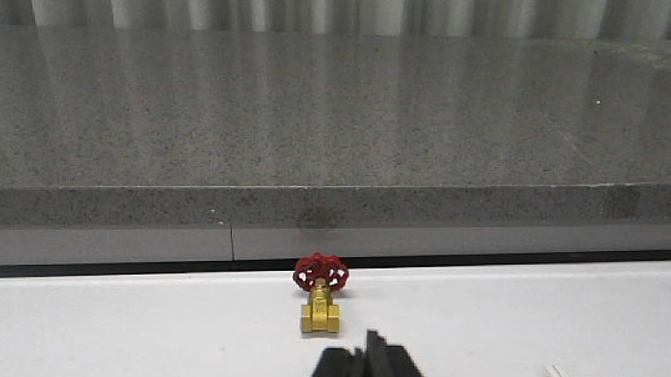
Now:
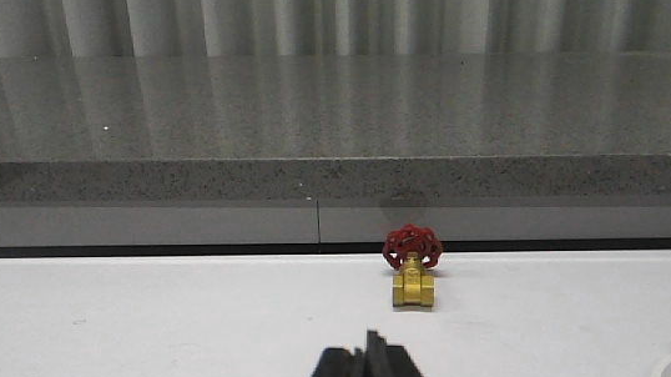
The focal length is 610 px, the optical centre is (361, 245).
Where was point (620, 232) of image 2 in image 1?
[509, 250]
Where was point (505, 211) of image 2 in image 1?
[408, 233]
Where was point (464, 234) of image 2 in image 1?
[370, 252]
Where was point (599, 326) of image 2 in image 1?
[483, 351]
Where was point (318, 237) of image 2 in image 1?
[231, 257]
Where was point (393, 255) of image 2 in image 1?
[303, 278]
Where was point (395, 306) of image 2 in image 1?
[304, 333]
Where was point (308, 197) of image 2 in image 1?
[220, 222]
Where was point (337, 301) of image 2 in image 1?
[249, 328]
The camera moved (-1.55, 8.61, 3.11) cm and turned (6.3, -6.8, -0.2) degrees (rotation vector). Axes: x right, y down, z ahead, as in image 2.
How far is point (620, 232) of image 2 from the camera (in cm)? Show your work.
Match in image 1: (509, 250)
Lens distortion: small
Without the rotation = (509, 250) rotated by (-6.3, 6.8, 0.2) degrees = (590, 320)
Shift in y = 320 - 232 = 88 px
Pixels from centre = 320 - 245 = 75 px
Depth = (focal length * move down - pixels from centre * move ahead) / shift = (610 * 8.61 - 75 * 3.11) / 88 = (5252.1 - 233.25) / 88 = 5018.85 / 88 = 57.0 cm
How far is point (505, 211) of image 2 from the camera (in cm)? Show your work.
Match in image 1: (408, 233)
Lens distortion: small
Without the rotation = (408, 233) rotated by (-6.3, 6.8, 0.2) degrees = (482, 301)
Shift in y = 301 - 211 = 90 px
Pixels from centre = 301 - 245 = 56 px
Depth = (focal length * move down - pixels from centre * move ahead) / shift = (610 * 8.61 - 56 * 3.11) / 90 = (5252.1 - 174.16) / 90 = 5077.94 / 90 = 56.4 cm
